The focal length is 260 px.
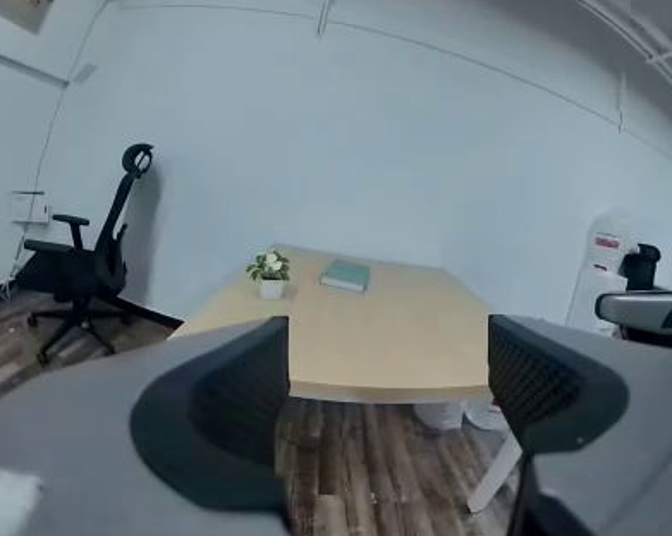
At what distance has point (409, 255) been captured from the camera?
1.515m

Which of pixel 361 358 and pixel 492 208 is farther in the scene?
pixel 492 208

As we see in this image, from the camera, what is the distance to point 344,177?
138.8 centimetres

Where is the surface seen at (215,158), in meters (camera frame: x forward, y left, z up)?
(1.377, 0.716, 0.590)

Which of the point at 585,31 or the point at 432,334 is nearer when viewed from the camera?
the point at 432,334

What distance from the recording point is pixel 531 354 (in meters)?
0.061

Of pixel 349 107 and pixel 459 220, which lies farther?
pixel 459 220

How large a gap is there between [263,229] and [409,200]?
2.828 feet

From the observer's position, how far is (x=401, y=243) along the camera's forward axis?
4.901ft

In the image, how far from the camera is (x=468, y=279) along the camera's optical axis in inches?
61.57

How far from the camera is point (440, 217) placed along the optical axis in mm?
1444

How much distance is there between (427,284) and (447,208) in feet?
1.811

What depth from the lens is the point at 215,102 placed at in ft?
4.183

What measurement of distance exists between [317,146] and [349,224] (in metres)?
0.478

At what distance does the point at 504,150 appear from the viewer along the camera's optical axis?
130.5cm

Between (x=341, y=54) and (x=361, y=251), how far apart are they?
46.60 inches

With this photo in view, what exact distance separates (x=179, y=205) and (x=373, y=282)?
4.041 feet

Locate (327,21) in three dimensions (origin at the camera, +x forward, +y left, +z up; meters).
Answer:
(1.101, 0.119, 1.426)

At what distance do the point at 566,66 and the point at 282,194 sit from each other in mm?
2308

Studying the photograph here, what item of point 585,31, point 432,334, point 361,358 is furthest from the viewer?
point 585,31

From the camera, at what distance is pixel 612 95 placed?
1.090 meters

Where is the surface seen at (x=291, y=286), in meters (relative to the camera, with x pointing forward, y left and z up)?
(0.944, 0.157, -0.065)

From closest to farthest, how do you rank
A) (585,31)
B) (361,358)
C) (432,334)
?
1. (361,358)
2. (432,334)
3. (585,31)
